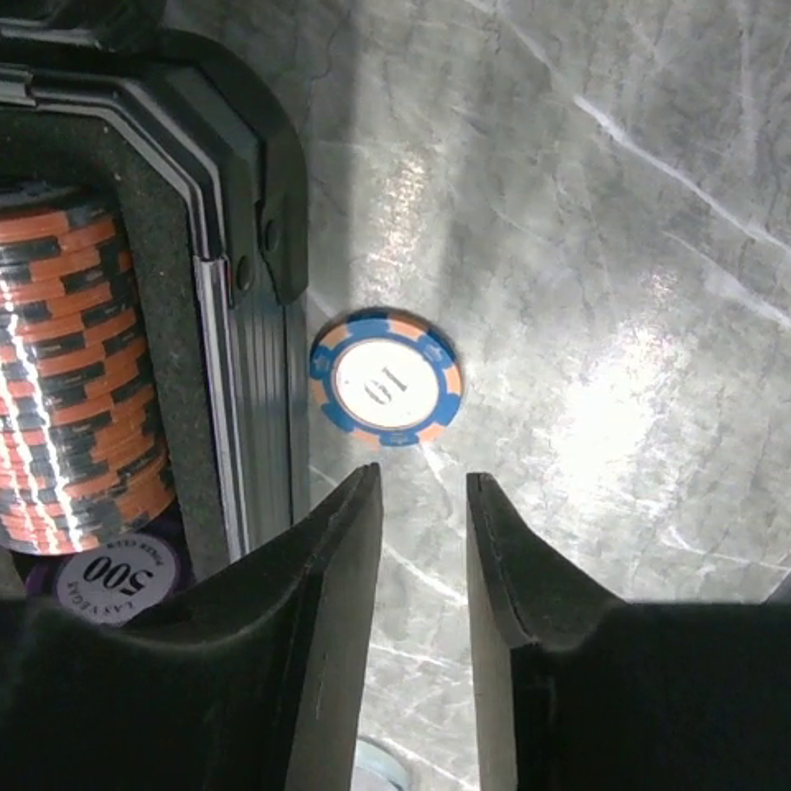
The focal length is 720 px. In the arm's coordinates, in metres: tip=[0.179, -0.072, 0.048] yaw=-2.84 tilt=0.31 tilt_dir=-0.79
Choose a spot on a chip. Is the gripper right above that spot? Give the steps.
Chip: pixel (384, 366)
Spot straight below the gripper: (450, 376)
Gap right in the picture ≈ -0.016 m
Gap up in the picture ≈ 0.001 m
Picture right, in the arm's axes = (cos(yaw), sin(yaw)) = (cos(-2.84), sin(-2.84)) = (-0.955, -0.297)
Picture up, in the arm's axes = (-sin(yaw), cos(yaw)) = (0.297, -0.955)
Move = gap right × picture right + gap up × picture up = -0.016 × (-0.955, -0.297) + 0.001 × (0.297, -0.955) = (0.016, 0.004) m
Goal = tip + move = (0.179, -0.072) + (0.016, 0.004) = (0.195, -0.068) m
Distance to move = √(0.016² + 0.004²) = 0.016 m
Lined up (within 0.02 m)? 0.016 < 0.02, so yes
